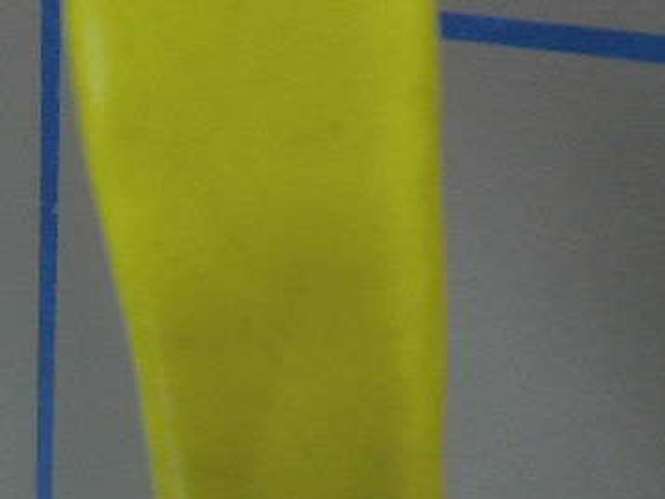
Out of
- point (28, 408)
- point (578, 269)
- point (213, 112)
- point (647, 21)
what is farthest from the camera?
point (28, 408)

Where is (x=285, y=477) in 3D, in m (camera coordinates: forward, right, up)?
(0.108, -0.006, -0.029)

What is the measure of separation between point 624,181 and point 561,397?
0.09m

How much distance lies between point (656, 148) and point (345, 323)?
27.1 cm

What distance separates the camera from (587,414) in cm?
37.2

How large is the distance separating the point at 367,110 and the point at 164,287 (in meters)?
0.03

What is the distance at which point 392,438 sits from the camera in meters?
0.11

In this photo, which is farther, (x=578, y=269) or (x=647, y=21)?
(x=578, y=269)

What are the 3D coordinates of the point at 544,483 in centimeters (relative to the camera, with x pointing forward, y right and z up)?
(38.4, 9.3, -10.4)

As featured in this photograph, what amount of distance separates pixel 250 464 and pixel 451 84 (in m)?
0.27

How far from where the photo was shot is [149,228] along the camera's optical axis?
3.88 inches

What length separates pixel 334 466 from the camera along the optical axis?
10.8 centimetres

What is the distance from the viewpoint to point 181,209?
0.320ft

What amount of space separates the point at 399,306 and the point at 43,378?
0.37 meters

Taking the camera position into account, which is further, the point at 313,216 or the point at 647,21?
the point at 647,21

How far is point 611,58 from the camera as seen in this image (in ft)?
1.11

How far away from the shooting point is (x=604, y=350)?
364 mm

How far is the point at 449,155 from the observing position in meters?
0.36

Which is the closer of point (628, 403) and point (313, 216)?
point (313, 216)

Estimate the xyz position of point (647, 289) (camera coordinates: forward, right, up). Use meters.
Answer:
(0.355, 0.123, -0.016)

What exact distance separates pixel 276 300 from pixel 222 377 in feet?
0.04

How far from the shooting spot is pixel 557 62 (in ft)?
1.12

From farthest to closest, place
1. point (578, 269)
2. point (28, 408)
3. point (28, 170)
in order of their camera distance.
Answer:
point (28, 408) → point (28, 170) → point (578, 269)
